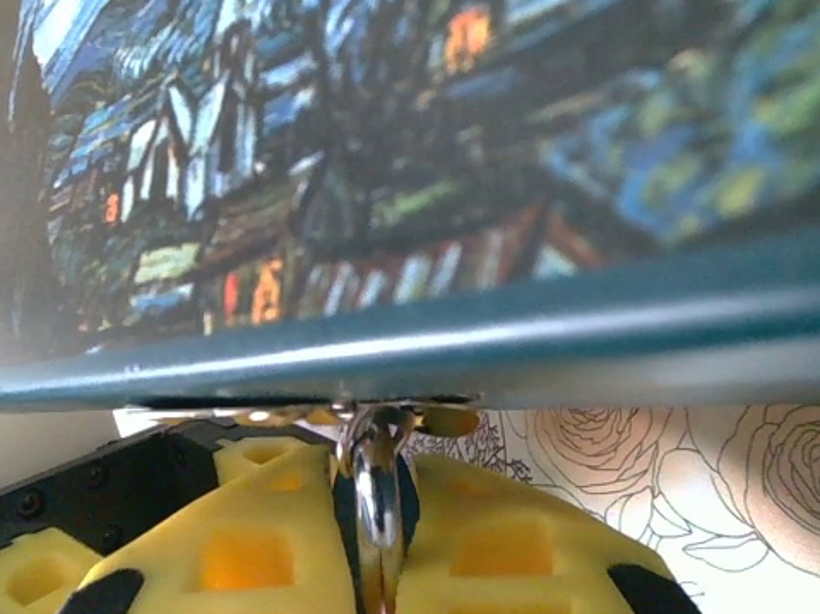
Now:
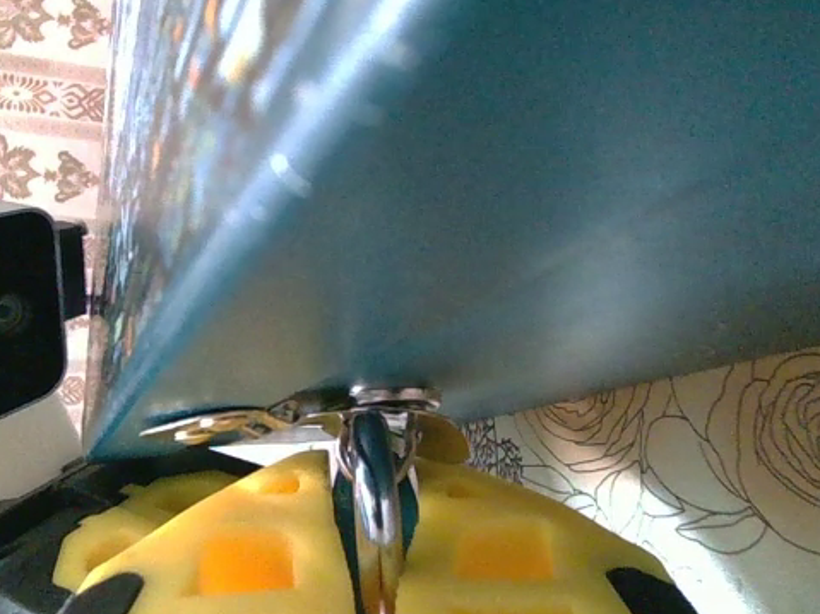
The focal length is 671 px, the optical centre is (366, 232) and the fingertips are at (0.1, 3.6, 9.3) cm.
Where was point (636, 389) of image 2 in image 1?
[653, 421]
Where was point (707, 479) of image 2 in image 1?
[716, 505]
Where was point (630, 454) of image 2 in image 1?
[643, 479]
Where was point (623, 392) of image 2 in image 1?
[640, 423]
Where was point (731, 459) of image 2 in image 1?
[739, 489]
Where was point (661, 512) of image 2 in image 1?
[669, 533]
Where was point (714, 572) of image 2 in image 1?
[717, 585]
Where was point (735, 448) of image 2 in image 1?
[743, 480]
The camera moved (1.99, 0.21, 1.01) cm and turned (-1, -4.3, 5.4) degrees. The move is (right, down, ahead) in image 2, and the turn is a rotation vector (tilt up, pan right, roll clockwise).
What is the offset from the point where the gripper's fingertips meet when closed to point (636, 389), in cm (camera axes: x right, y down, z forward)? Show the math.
Same point in image 1: (653, 421)
Lens distortion: small
Corrected for the turn = (653, 421) rotated by (1, 4.3, -5.4) degrees = (730, 384)
Disparity in x = 730 - 636 = 94 px
Pixels from centre = 730 - 366 = 364 px
Depth = (focal length * move right - pixels from centre * move ahead) / disparity = (671 * 1.99 - 364 * 1.01) / 94 = (1335.29 - 367.64) / 94 = 967.65 / 94 = 10.3 cm
Right of the camera = (x - centre x) * depth / focal length = (636 - 366) * 10.3 / 671 = 4.1 cm
Down from the camera = (y - centre y) * depth / focal length = (389 - 232) * 10.3 / 671 = 2.4 cm
From the fingertips = (right, down, depth) - fingertips = (4.1, 2.4, 10.3) - (0.1, 3.6, 9.3) = (4.0, -1.2, 1.0) cm
Between the fingers? maybe
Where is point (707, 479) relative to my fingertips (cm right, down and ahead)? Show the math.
Same point in image 1: (716, 505)
Lens distortion: small
Corrected for the turn = (716, 505) rotated by (1, 4.3, -5.4) degrees = (805, 466)
Disparity in x = 805 - 707 = 98 px
Pixels from centre = 805 - 366 = 439 px
Depth = (focal length * move right - pixels from centre * move ahead) / disparity = (671 * 1.99 - 439 * 1.01) / 98 = (1335.29 - 443.39) / 98 = 891.9 / 98 = 9.1 cm
Right of the camera = (x - centre x) * depth / focal length = (707 - 366) * 9.1 / 671 = 4.6 cm
Down from the camera = (y - centre y) * depth / focal length = (479 - 232) * 9.1 / 671 = 3.3 cm
From the fingertips = (right, down, depth) - fingertips = (4.6, 3.3, 9.1) - (0.1, 3.6, 9.3) = (4.5, -0.3, -0.2) cm
Between the fingers? maybe
